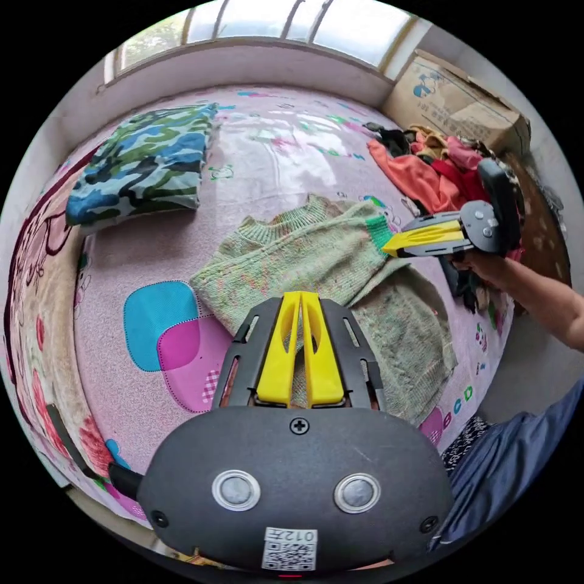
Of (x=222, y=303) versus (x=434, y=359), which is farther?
(x=434, y=359)

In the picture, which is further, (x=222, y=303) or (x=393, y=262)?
(x=393, y=262)

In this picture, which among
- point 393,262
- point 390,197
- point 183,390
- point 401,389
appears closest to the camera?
point 183,390

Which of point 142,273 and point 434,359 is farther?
point 434,359

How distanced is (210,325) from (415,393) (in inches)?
16.04

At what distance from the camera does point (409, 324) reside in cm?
30.5

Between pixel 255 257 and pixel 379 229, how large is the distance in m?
0.256

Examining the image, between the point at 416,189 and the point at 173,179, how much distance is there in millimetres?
687

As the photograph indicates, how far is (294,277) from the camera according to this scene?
263 millimetres

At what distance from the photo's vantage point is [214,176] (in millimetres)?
331

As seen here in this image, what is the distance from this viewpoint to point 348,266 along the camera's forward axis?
0.283 metres

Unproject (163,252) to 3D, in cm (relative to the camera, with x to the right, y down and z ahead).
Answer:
(-24.3, -8.2, 25.8)

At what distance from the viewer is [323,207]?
329 millimetres

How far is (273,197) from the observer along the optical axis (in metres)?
0.341

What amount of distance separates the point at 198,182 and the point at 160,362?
30.2 cm

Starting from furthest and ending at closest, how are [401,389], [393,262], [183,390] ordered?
[393,262] > [401,389] > [183,390]

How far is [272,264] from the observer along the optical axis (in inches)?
10.50

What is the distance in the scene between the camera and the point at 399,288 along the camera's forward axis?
0.321m

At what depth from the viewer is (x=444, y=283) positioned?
0.389 m

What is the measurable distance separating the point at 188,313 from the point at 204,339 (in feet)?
0.163

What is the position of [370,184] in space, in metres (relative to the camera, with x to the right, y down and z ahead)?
(0.236, -0.351, 0.438)

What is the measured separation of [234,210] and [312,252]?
0.612ft

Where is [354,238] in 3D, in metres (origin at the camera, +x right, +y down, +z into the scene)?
(0.112, -0.109, 0.299)
